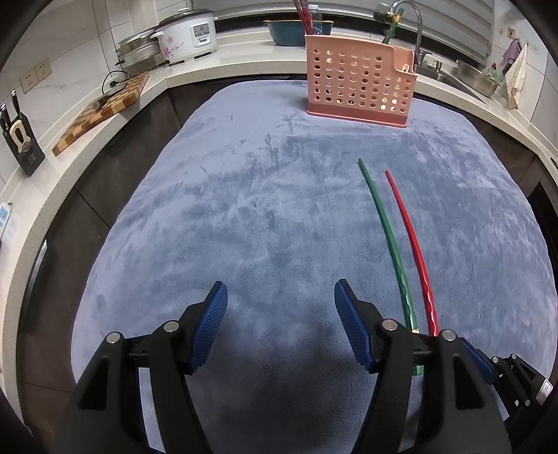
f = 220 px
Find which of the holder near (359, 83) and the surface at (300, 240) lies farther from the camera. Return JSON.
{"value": "holder near (359, 83)"}
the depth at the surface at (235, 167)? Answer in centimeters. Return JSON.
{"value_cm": 25.1}
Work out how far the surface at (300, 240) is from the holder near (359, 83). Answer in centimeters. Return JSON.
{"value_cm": 26.6}
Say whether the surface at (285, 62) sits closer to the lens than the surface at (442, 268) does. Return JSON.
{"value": false}
